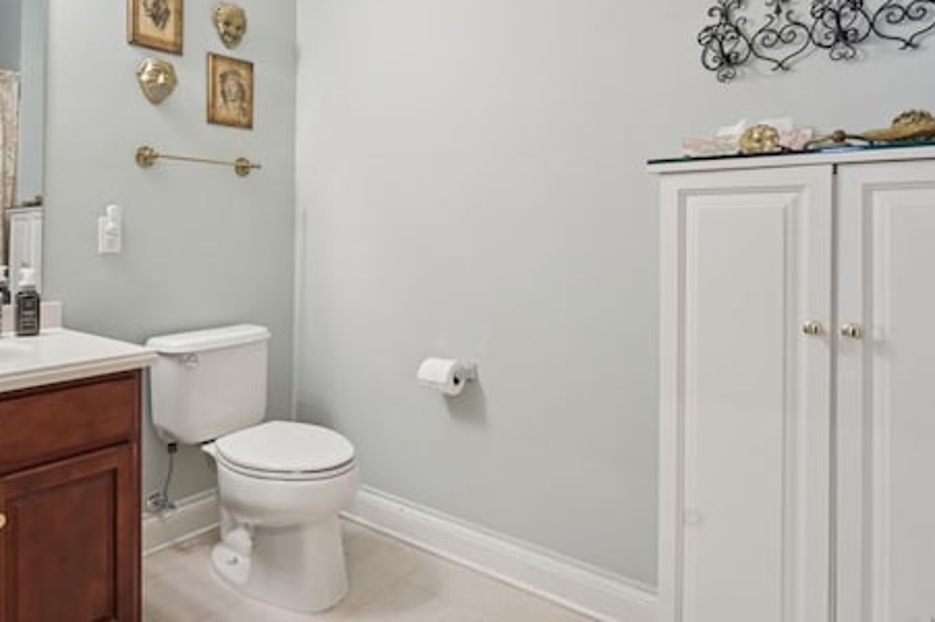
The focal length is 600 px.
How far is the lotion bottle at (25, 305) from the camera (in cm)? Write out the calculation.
Edges: (27, 266), (27, 336)
True span: about 20.9 cm
Span in the image = 336 - 266 = 70 px
Distance = focal length * true span / span in the image = 600 * 20.9 / 70 = 179.1 cm
